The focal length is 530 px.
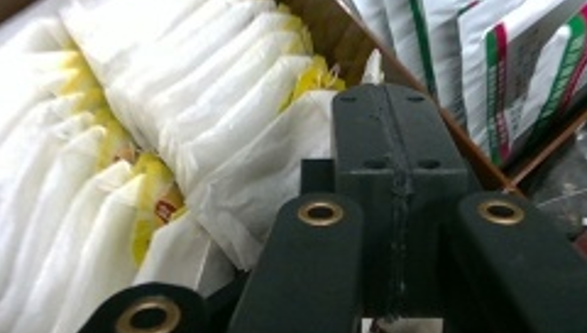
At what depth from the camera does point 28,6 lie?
153 millimetres

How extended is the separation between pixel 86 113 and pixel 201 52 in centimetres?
3.6

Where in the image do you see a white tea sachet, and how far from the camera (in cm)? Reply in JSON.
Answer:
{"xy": [267, 155], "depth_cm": 15.3}

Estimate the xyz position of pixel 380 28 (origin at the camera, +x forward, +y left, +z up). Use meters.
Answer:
(0.156, -0.026, 0.042)

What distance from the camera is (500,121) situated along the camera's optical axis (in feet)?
0.51

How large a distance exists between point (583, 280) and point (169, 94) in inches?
4.54

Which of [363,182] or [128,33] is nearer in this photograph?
[363,182]

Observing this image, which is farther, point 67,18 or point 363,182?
point 67,18

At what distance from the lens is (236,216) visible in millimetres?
152

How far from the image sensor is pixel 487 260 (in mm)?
67

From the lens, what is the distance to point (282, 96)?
6.14 inches

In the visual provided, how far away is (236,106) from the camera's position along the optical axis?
0.15 metres

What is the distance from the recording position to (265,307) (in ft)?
0.20

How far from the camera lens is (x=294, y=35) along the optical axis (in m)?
0.17

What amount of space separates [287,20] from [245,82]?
29 mm

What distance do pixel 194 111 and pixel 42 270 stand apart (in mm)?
54

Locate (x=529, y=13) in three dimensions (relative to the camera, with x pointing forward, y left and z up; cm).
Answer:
(14.6, -6.8, 4.4)
